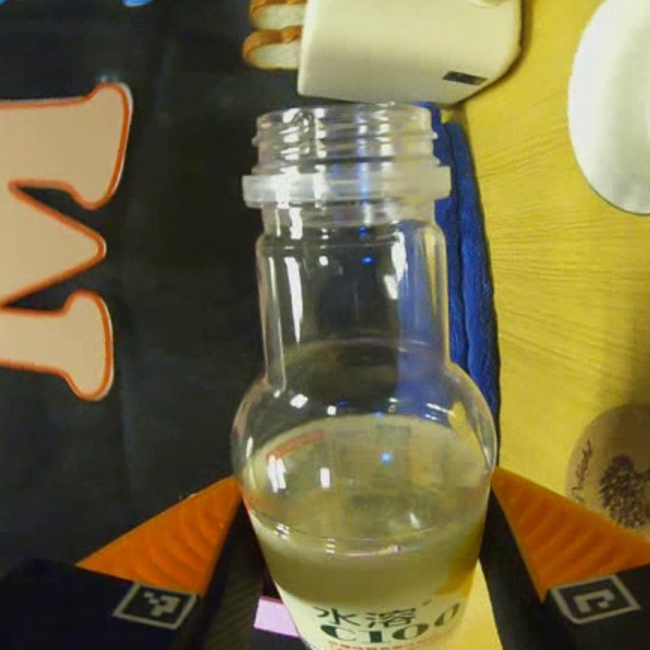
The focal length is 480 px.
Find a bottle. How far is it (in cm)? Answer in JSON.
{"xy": [361, 428], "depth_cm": 9.0}
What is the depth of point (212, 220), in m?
0.476
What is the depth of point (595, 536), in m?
0.087
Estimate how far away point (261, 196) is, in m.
0.088
